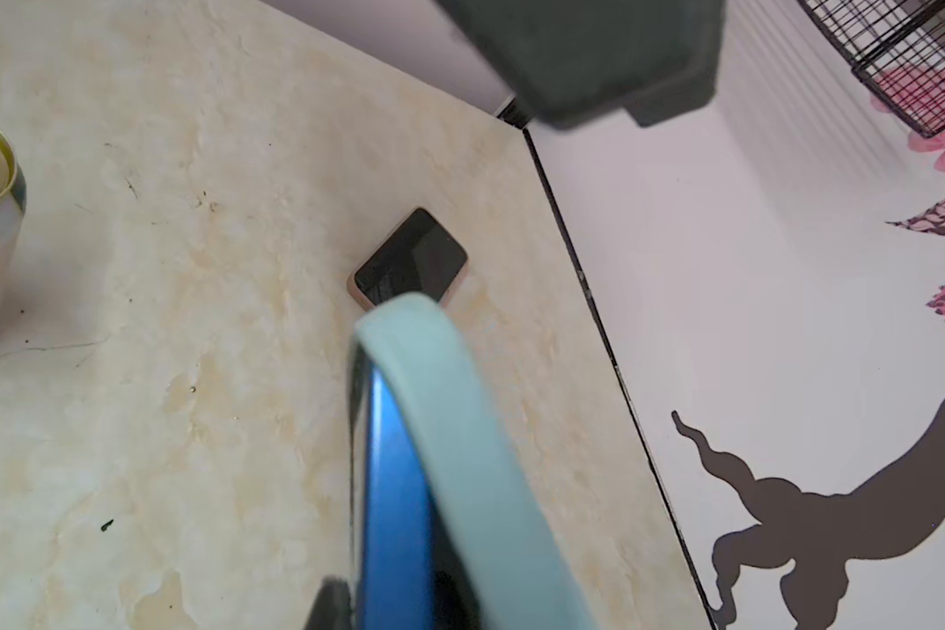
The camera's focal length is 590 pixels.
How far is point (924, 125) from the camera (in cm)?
49.4
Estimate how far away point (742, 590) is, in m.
0.56
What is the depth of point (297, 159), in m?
0.54
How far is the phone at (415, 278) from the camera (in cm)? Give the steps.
Actual size ≈ 7.4 cm
Endpoints: (381, 245), (442, 304)
Size in the image = √((442 − 381)² + (304 − 245)²) = 85 px
Depth = focal length × actual size / size in the image = 590 × 7.4 / 85 = 51.4 cm
